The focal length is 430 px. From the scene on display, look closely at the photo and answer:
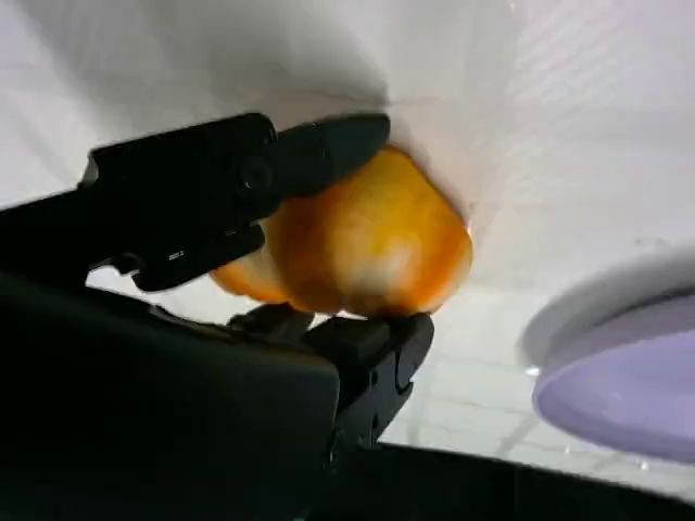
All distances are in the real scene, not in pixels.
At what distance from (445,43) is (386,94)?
0.070ft

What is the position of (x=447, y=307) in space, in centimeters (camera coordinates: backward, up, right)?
(-20.8, -2.1, 4.9)

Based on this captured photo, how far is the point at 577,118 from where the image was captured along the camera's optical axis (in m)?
0.113

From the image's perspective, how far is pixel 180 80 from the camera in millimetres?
134

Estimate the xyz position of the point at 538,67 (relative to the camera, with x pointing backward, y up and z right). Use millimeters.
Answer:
(-104, 49, 47)

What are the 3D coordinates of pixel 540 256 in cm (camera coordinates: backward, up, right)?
(-16.1, 0.3, 7.3)

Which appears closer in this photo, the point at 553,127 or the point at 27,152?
the point at 553,127

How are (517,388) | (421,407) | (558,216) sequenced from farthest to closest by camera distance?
(421,407)
(517,388)
(558,216)

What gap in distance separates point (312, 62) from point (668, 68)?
87 millimetres

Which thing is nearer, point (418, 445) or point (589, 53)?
point (589, 53)

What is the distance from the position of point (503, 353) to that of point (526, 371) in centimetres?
2.6

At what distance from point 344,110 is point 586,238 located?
0.094 meters

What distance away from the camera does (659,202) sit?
129 millimetres

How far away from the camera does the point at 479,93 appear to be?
0.372 ft

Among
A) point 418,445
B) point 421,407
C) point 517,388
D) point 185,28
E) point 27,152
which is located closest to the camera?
point 185,28

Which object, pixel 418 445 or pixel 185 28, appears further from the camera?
pixel 418 445

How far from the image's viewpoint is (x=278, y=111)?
0.440 feet

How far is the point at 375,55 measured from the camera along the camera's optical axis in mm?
112

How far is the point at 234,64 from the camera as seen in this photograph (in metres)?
0.124

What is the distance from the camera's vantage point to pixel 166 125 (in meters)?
0.150

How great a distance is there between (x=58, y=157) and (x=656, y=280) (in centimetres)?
24.6

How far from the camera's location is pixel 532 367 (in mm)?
240

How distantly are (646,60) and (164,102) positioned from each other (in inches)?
5.46
